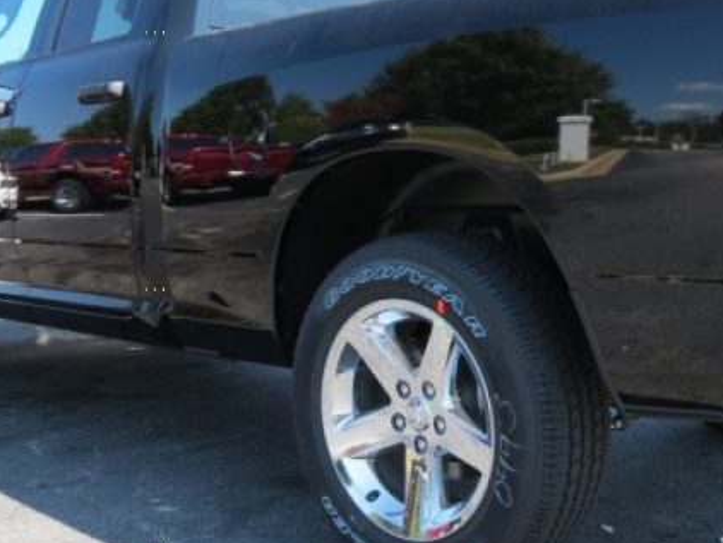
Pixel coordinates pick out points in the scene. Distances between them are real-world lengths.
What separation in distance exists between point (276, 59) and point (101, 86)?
80cm

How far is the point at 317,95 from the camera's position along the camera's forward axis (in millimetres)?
2338

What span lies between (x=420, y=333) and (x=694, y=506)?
1.10 metres

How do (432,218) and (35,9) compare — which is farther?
(35,9)

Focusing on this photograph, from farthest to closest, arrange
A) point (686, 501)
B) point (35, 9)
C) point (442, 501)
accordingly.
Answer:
point (35, 9) → point (686, 501) → point (442, 501)

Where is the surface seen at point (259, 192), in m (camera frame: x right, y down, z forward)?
(-0.27, -0.21, 2.50)

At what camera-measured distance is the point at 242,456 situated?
3358 mm

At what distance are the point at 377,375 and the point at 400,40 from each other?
0.81 m

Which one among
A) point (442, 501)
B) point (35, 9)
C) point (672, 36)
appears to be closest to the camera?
point (672, 36)

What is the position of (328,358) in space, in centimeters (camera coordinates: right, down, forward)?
(-8, 21, 232)

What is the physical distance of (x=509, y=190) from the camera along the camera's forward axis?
1.95 m

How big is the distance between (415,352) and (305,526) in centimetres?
73

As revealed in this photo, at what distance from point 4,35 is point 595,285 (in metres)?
3.13

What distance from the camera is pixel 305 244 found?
2.53 meters

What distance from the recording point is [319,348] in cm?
233

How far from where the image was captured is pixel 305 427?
7.82 feet

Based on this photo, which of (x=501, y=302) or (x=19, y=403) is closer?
(x=501, y=302)

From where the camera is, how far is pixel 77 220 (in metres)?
3.18

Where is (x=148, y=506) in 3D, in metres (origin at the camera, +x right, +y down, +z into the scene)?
(-0.62, 0.69, 2.91)

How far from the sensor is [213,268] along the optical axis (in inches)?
106

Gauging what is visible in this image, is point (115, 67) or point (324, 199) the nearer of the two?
point (324, 199)

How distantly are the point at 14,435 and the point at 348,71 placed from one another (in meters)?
2.20

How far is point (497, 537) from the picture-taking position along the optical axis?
1975 mm
